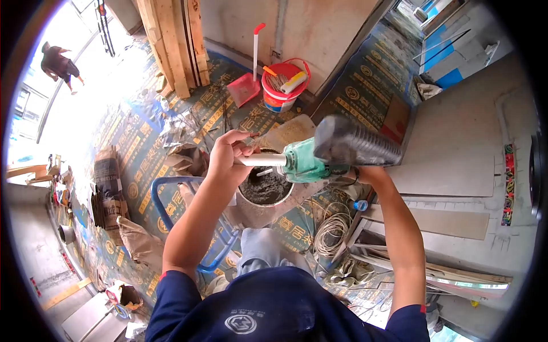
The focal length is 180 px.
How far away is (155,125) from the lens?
1319 mm

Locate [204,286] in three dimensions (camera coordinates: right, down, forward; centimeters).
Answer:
(-63.3, 99.0, 122.0)

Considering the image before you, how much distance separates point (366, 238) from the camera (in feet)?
5.10

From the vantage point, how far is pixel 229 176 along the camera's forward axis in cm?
30.2

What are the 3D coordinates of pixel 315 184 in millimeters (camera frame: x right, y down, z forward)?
(295, 71, 1301)

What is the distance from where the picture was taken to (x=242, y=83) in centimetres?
142.2

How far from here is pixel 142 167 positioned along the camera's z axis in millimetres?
1307

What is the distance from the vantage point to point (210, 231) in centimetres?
31.2

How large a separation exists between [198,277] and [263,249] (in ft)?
3.58

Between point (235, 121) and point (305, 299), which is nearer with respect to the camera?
point (305, 299)

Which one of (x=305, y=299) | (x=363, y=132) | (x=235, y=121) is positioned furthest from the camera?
(x=235, y=121)

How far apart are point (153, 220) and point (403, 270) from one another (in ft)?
5.96

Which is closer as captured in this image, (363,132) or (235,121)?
(363,132)

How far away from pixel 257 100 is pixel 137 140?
4.092 ft

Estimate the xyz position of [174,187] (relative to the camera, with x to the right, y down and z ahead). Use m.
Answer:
(-0.927, 0.121, 1.397)

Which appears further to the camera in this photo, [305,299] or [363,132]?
[305,299]

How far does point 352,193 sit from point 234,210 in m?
0.94

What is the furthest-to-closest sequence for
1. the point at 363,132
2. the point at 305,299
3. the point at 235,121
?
the point at 235,121 > the point at 305,299 > the point at 363,132

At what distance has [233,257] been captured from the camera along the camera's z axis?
1333 millimetres

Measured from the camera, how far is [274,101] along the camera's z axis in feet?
4.20

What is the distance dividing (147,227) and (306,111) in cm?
176.5

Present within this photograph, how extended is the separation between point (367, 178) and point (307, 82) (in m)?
0.98

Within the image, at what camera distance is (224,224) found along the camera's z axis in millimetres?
997
